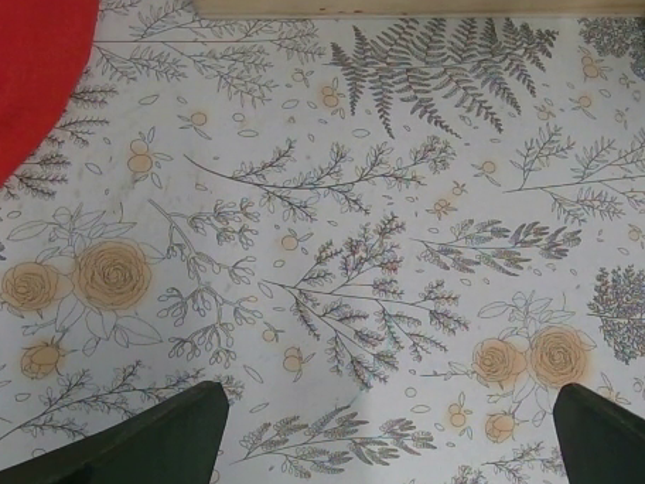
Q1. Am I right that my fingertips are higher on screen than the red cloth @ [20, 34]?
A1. no

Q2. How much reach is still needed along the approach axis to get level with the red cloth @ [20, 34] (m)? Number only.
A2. 0.212

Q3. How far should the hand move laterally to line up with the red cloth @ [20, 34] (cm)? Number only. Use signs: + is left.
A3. 19.1

